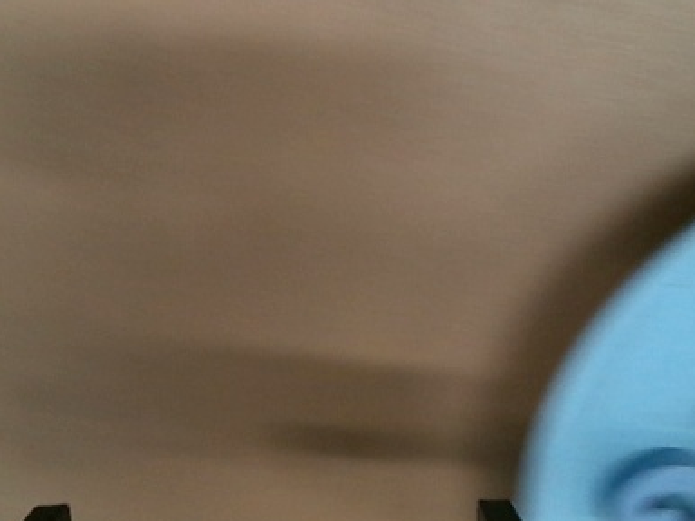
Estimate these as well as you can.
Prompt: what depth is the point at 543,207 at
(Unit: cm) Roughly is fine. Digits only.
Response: 18

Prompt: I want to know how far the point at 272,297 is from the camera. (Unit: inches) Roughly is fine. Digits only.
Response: 8

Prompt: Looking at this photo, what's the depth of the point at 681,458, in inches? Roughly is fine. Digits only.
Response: 8

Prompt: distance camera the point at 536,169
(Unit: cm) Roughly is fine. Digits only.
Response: 18

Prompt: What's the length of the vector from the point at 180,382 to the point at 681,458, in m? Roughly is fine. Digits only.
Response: 0.14

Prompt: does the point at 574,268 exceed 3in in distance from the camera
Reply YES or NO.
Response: YES

